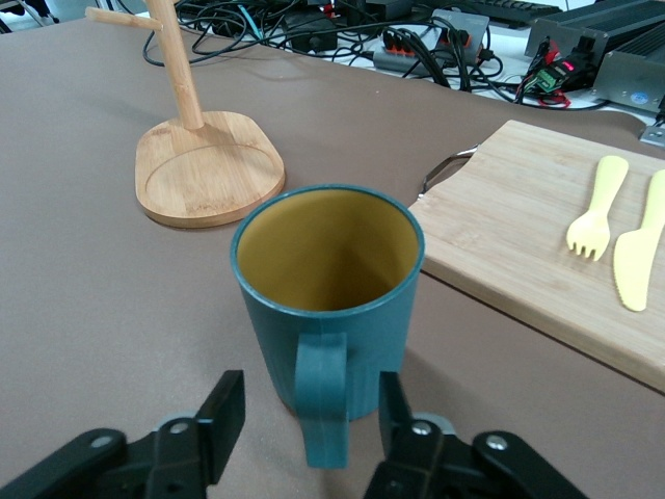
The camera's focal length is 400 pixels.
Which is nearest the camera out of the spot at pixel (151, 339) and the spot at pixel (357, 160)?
The spot at pixel (151, 339)
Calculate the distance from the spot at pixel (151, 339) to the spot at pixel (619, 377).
27.8 cm
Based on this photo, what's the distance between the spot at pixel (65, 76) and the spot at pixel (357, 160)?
54.0 cm
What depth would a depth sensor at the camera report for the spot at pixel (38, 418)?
21.9 cm
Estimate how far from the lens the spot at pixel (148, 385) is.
23.1 cm
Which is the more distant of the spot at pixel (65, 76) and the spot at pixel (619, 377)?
The spot at pixel (65, 76)
